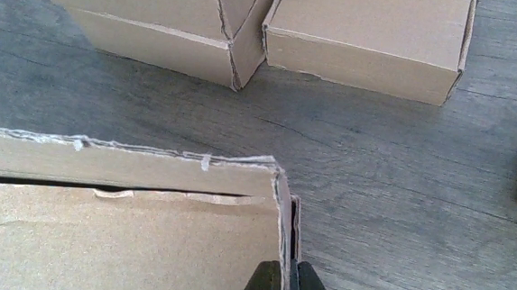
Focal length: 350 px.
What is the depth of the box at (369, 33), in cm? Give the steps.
True size ≈ 18.1 cm
Opposite edges: (268, 13), (466, 53)
Size in the image = √((466 - 268)² + (53 - 13)²) = 202 px
Depth = focal length × true size / size in the image = 350 × 18.1 / 202 = 31.4 cm
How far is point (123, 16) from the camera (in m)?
0.321
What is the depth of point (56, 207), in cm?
13.3
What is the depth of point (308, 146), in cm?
33.0
